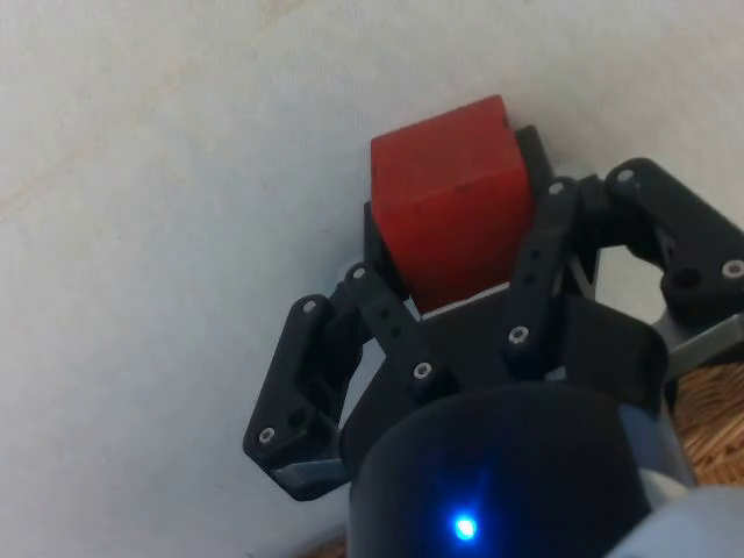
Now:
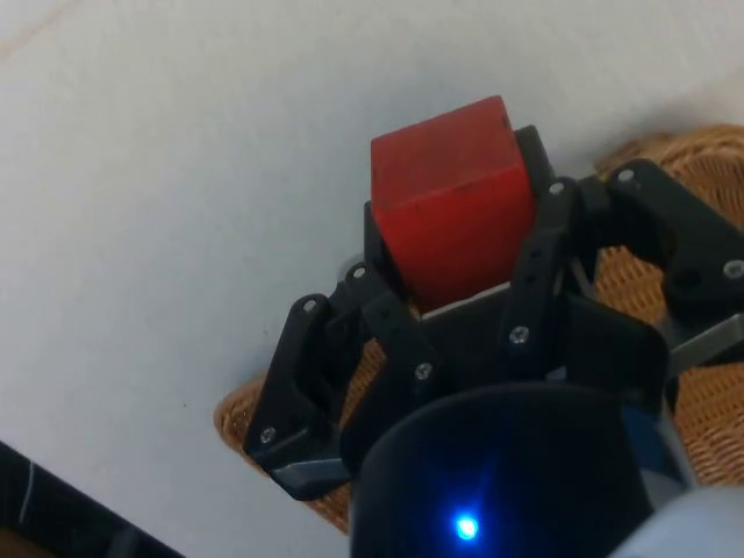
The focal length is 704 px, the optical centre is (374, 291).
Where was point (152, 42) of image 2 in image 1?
[79, 277]
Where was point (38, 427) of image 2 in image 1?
out of view
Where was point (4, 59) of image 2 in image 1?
out of view
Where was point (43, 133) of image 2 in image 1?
out of view
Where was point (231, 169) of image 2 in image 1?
[195, 401]
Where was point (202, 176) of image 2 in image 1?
[158, 410]
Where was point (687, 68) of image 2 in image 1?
out of view
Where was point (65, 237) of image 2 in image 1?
out of view
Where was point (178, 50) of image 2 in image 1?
[115, 284]
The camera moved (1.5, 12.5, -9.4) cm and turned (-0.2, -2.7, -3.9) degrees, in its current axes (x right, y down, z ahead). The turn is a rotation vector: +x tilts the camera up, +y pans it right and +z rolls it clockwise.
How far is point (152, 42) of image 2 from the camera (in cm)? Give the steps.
In image 1: (79, 277)
Lens distortion: small
Corrected for the turn = (79, 277) rotated by (0.2, 2.7, 3.9) degrees = (119, 256)
Disparity in y = 256 - 42 = 214 px
Pixels from centre = 256 - 291 = -35 px
Depth = (focal length * move down - pixels from centre * move ahead) / disparity = (704 * 12.5 - (-35) * (-9.4)) / 214 = (8800 - 329) / 214 = 8471 / 214 = 39.6 cm
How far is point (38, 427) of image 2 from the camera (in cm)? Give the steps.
In image 1: out of view, so can't triangulate
Depth: about 62.3 cm
